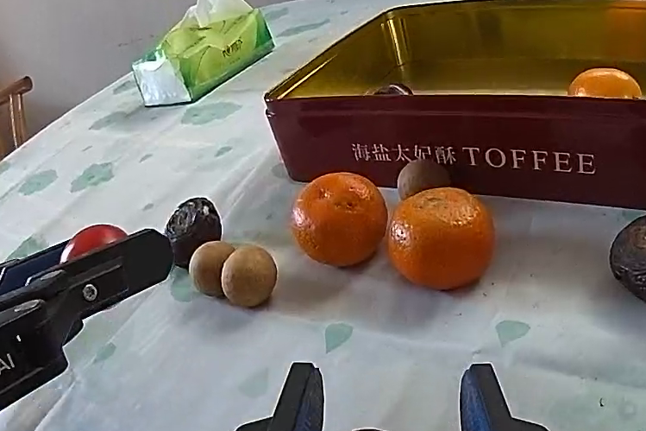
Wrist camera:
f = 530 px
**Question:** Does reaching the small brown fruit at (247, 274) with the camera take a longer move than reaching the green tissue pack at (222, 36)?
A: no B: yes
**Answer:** A

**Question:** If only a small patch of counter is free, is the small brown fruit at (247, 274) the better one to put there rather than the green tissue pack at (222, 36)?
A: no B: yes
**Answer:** B

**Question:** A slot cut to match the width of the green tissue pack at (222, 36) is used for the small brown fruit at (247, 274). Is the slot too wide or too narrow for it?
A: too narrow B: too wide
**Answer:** B

